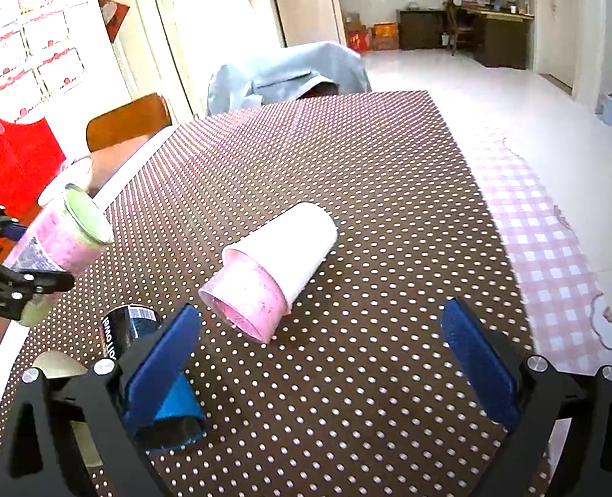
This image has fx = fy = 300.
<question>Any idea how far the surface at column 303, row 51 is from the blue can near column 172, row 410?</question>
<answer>roughly 36.2 in</answer>
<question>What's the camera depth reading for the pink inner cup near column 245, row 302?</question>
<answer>roughly 8.4 in</answer>
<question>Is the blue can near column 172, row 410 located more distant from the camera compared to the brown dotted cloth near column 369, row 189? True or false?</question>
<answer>false</answer>
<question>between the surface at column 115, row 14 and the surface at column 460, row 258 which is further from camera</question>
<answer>the surface at column 115, row 14</answer>
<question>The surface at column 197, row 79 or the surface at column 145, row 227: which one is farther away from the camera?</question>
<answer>the surface at column 197, row 79</answer>
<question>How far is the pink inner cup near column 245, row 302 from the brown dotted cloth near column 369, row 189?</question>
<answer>roughly 8.8 in</answer>
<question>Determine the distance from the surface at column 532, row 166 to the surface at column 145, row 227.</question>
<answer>roughly 76.7 in</answer>
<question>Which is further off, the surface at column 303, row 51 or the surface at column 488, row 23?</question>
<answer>the surface at column 488, row 23</answer>
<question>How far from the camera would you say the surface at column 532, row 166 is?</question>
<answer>roughly 55.8 in</answer>
